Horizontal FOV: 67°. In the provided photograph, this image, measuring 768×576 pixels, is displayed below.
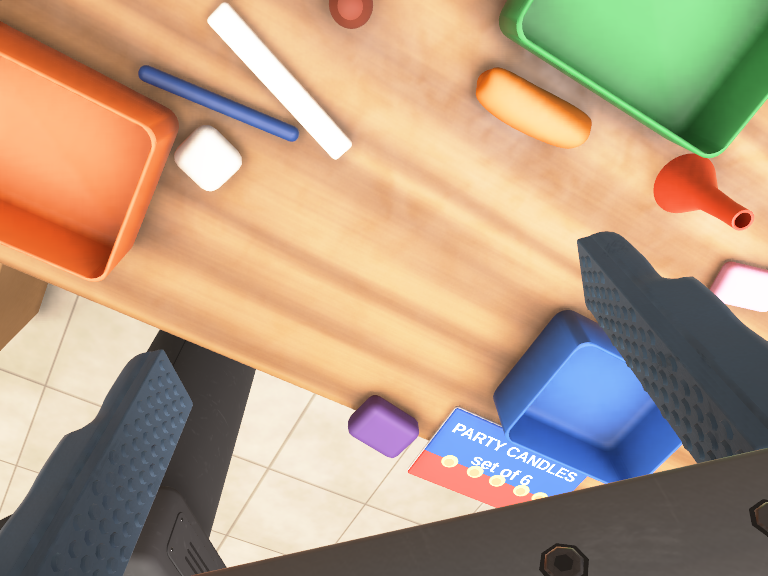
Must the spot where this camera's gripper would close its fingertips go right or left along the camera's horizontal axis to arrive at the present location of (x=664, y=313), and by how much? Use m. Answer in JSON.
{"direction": "right", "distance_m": 0.055}

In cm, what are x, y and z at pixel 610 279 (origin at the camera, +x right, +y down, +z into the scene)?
(4.9, -0.2, 12.4)

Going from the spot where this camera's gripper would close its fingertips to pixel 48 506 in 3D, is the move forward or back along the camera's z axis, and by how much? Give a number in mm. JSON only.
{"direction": "back", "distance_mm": 46}

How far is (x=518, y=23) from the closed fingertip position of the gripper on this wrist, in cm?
24.8

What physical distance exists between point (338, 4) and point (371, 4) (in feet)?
0.084

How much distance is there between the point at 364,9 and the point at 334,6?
1.7 cm

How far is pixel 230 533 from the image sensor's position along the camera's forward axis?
169.7 cm

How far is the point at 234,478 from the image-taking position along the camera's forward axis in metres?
1.596

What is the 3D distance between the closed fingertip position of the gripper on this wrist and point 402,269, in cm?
30.4

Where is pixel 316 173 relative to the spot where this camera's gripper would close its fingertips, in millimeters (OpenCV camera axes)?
(-46, -93, 265)

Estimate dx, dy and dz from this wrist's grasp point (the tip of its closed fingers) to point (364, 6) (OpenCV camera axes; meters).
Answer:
(-0.008, -0.166, 0.167)

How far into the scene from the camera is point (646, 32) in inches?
14.92

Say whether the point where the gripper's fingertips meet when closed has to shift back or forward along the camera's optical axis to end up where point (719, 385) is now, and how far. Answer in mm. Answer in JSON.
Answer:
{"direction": "back", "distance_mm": 65}

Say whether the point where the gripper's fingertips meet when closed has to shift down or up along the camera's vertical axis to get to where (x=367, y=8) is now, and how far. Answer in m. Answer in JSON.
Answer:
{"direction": "up", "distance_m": 0.168}

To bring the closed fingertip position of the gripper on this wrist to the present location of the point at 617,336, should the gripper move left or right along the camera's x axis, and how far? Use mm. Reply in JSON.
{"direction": "right", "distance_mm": 56}

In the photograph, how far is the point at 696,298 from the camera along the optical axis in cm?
10.9

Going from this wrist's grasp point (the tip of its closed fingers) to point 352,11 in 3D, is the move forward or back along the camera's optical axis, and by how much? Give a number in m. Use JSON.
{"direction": "forward", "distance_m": 0.163}

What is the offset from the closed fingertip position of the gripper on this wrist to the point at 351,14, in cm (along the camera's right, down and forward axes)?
(-1.5, -16.1, 16.5)

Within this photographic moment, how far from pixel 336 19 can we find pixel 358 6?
1.9cm

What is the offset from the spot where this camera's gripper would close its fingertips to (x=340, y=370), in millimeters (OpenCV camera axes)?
(-35, 61, 346)
